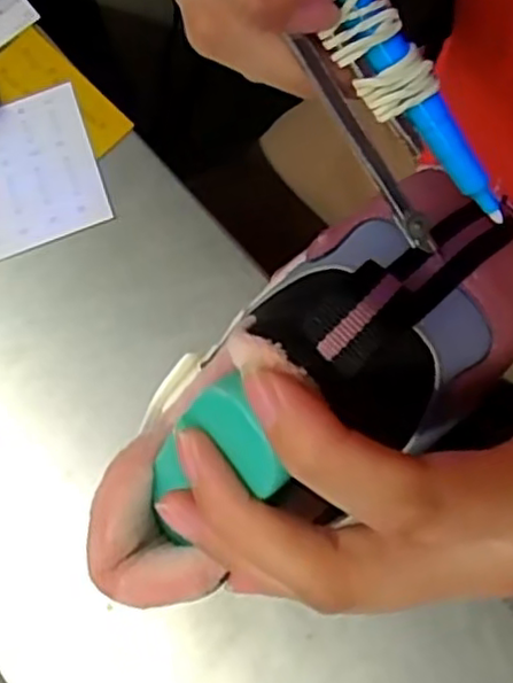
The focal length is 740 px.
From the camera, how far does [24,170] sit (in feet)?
1.41

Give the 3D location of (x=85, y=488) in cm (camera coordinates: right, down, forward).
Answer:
(-9.0, 7.2, 40.8)

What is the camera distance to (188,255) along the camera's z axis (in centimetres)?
42.1

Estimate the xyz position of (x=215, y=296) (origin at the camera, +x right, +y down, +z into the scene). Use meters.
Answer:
(-0.024, -0.029, 0.418)

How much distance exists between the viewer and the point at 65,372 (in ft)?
1.36

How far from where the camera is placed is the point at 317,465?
0.16 m

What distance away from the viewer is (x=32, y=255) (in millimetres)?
425

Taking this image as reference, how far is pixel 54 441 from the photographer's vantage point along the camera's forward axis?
0.41m

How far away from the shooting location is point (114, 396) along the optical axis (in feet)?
1.35

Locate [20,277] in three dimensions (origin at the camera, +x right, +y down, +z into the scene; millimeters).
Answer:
(-137, -40, 424)

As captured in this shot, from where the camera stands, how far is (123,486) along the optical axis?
0.22m

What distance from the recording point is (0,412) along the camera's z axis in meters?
0.41
